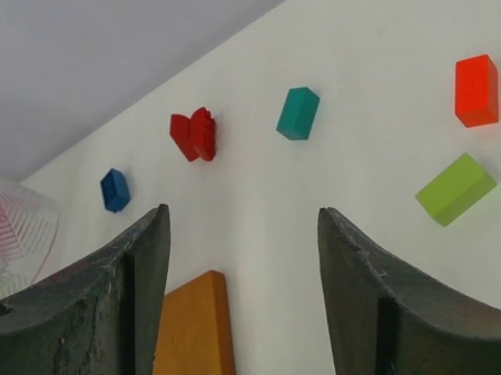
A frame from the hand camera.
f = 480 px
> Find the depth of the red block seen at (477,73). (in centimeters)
37.3 cm or so.
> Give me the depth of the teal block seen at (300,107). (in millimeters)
Estimated at 495 mm.
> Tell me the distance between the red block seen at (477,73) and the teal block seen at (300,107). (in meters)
Looks like 0.177 m.
